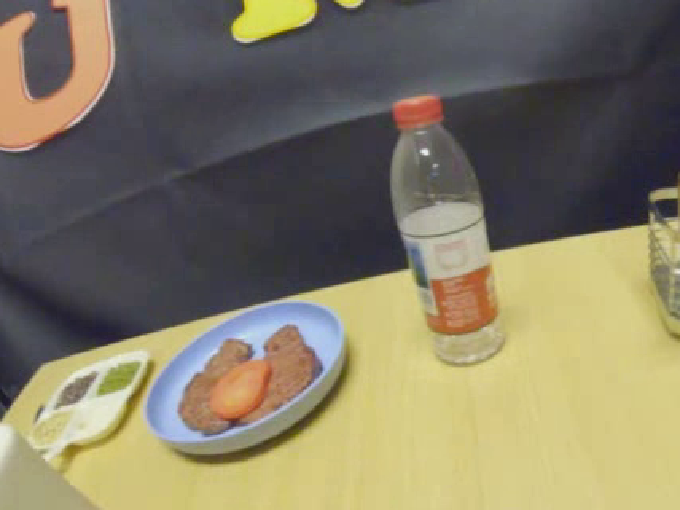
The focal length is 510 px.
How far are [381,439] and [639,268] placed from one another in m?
0.33

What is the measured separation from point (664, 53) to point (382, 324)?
0.57 meters

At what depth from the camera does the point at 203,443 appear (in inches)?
15.20

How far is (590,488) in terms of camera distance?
0.24 metres

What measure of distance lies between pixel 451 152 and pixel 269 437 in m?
0.28

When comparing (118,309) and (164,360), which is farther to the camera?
(118,309)

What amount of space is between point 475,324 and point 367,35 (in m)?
0.48

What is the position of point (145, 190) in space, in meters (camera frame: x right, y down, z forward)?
(-0.300, -0.122, 0.735)

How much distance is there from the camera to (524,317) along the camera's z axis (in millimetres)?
449

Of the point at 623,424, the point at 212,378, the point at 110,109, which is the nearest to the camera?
the point at 623,424

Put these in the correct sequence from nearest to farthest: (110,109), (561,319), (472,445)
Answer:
1. (472,445)
2. (561,319)
3. (110,109)

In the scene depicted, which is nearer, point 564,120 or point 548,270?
point 548,270

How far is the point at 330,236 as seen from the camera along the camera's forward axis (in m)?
0.73

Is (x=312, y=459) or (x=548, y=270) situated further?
(x=548, y=270)

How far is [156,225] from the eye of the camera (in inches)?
29.64

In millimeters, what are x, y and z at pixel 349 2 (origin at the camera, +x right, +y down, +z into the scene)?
(-19, -395, 617)

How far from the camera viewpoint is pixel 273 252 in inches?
29.60

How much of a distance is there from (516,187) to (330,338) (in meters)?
0.37

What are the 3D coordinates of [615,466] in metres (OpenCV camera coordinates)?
(0.161, 0.143, 0.248)

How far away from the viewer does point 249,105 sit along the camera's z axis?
682 mm

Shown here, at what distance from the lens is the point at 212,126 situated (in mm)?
696

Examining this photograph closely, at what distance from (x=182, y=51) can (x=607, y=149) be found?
62.3 cm

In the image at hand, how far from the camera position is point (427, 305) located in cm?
40.2
